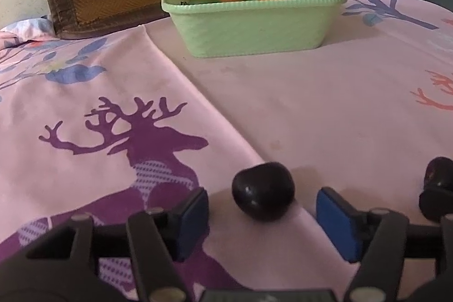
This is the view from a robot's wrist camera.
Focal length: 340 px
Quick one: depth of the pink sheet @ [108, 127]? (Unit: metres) 0.211 m
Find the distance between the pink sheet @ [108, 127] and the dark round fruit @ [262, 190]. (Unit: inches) 5.0 in
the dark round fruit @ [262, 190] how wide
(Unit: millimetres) 27 mm
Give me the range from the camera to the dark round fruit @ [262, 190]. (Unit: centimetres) 14.6 cm
